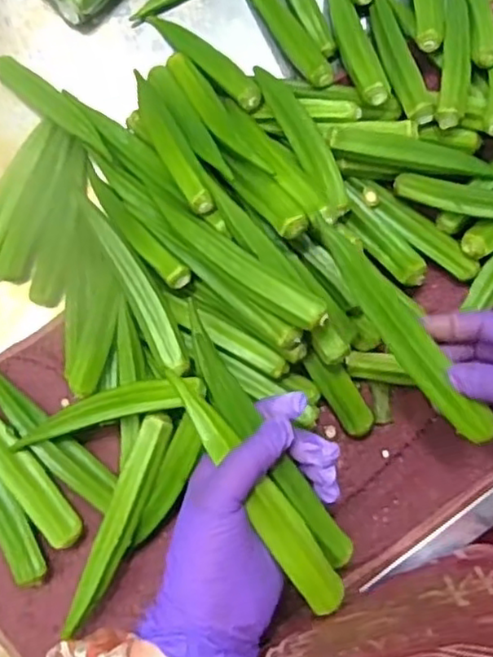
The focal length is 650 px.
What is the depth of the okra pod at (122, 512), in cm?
42.9
